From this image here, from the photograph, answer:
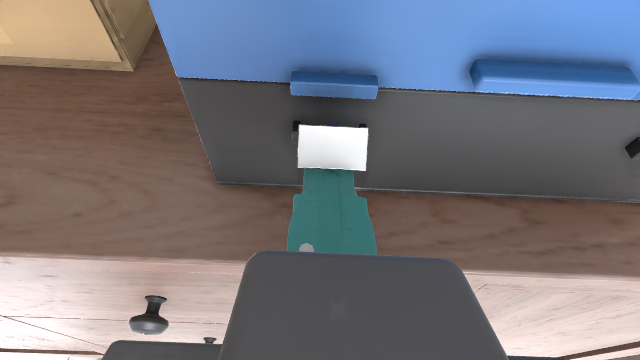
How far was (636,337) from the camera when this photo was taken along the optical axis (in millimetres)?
484

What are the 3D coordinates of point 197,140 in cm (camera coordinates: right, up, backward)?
(-9.4, 3.0, -26.6)

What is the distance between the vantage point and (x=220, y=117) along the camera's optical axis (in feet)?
0.61

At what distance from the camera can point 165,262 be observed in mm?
216

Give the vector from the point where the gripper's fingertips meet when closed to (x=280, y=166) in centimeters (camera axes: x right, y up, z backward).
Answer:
(-2.9, 0.5, -5.6)

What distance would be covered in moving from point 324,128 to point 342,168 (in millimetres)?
19

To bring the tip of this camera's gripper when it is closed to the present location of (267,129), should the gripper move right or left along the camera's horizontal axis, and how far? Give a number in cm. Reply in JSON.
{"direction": "left", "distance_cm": 3.3}

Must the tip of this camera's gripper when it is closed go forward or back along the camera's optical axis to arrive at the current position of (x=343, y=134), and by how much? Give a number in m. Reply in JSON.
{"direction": "back", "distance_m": 0.020}

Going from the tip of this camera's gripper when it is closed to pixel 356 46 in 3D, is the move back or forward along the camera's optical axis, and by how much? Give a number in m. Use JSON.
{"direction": "back", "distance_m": 0.020}

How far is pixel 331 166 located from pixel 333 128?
0.02m

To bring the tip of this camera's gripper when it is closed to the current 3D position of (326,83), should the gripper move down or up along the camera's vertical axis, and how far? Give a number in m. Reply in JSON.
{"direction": "up", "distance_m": 0.040}

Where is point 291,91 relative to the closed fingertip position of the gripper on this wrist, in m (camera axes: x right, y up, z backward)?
(-0.017, 0.038, 0.008)

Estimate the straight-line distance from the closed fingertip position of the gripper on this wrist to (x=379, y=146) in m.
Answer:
0.05

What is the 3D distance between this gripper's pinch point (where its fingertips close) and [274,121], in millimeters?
45

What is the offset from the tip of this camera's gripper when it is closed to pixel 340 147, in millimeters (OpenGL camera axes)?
(5, 11, 19)

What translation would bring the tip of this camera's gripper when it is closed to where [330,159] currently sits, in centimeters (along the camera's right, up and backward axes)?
(0.1, 0.5, 1.9)

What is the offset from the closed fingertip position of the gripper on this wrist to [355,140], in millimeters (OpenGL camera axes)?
(12, 14, 20)

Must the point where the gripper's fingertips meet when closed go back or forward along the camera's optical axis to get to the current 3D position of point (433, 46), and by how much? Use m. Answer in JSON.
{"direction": "back", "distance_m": 0.021}

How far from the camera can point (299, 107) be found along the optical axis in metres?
0.18

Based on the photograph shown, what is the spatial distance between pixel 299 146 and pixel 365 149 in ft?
0.09
